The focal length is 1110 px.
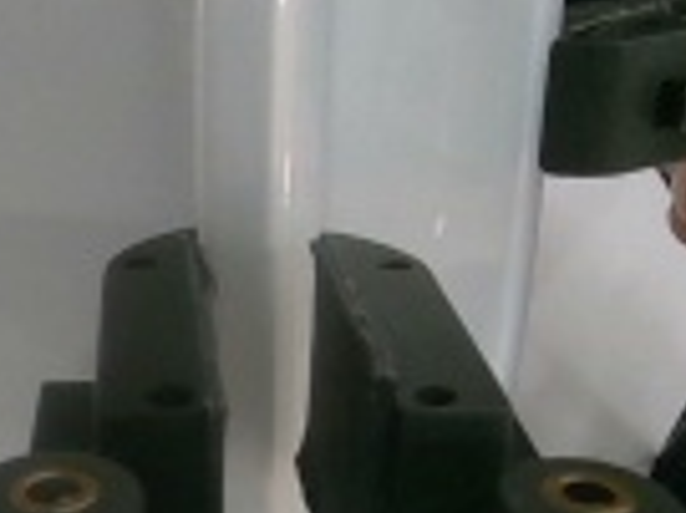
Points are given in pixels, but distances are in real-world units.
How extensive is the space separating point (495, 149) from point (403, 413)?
12.7cm

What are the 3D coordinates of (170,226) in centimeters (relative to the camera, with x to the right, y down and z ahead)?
(-2.2, -0.4, 13.7)

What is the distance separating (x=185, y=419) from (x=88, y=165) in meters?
0.064

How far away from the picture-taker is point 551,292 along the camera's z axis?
16.64 inches

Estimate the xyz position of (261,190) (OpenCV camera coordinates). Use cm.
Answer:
(-0.9, -0.7, 12.2)

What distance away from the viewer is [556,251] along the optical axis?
17.39 inches

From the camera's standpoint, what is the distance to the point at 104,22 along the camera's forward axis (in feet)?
0.427

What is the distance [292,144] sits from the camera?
0.122 metres

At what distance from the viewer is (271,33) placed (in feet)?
0.381

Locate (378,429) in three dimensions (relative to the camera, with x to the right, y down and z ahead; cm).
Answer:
(0.3, 1.4, 8.7)

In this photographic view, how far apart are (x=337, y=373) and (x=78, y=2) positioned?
0.058 meters

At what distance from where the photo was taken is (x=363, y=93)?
0.181 meters

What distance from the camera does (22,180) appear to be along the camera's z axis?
14.3cm

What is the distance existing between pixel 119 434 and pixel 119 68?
2.47 inches

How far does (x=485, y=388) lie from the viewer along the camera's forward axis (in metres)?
0.088

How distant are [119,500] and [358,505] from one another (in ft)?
0.081

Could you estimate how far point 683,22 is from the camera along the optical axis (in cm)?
21.1
